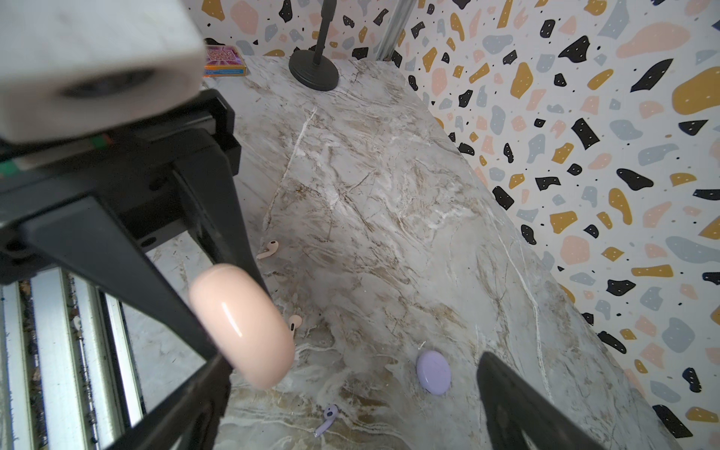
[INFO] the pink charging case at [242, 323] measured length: 0.048 m
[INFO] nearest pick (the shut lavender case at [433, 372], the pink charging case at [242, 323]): The pink charging case
